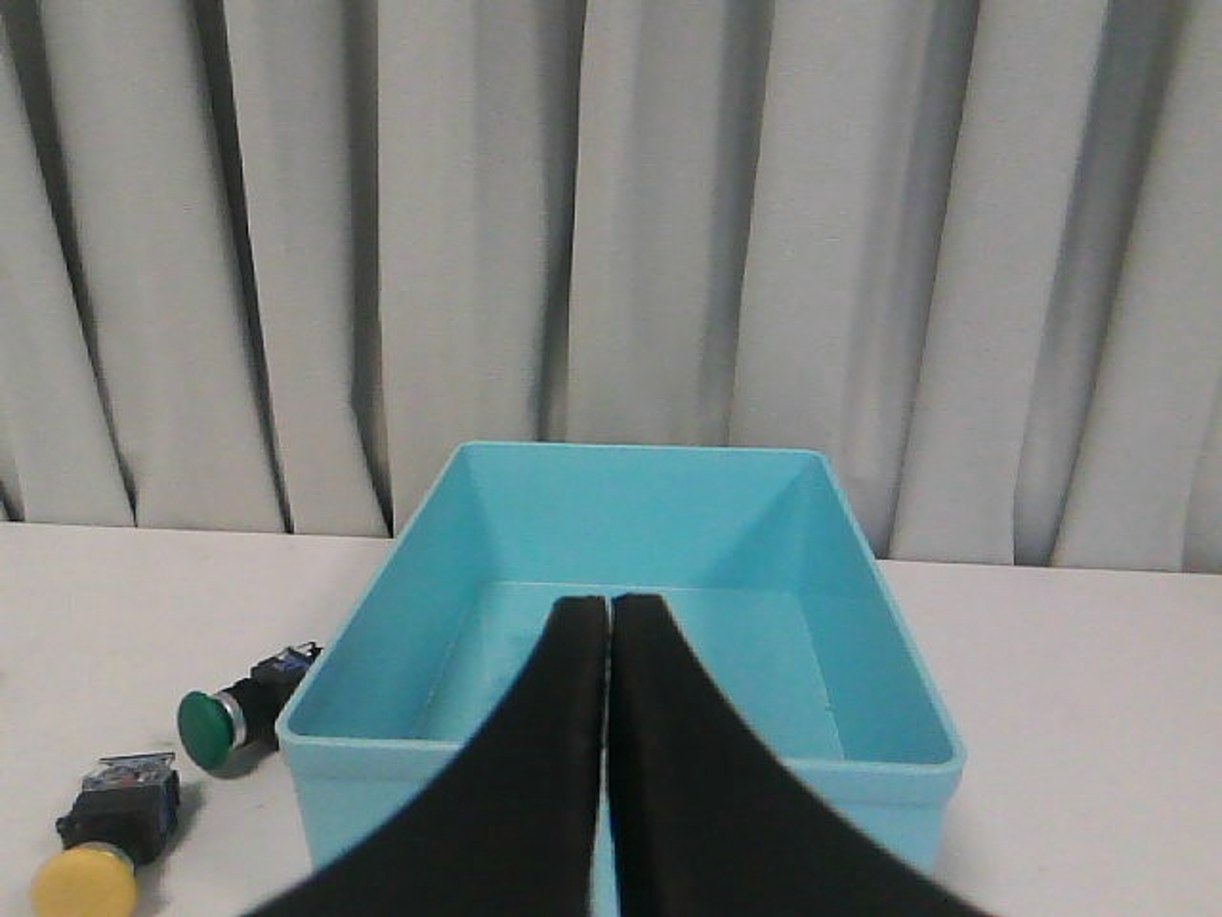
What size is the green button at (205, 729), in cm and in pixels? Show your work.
True size ≈ 3.6 cm
Edge pixels: (188, 694), (222, 762)
Apparent size = √((222 - 188)² + (762 - 694)²) = 76 px
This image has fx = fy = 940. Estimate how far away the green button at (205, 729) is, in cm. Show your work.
Distance = focal length · true size / apparent size = 940 · 3.6 / 76 = 44.5 cm
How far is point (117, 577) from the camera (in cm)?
63.9
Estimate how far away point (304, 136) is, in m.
0.60
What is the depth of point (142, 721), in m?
0.50
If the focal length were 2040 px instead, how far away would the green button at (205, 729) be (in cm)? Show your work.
Distance = focal length · true size / apparent size = 2040 · 3.6 / 76 = 96.6 cm
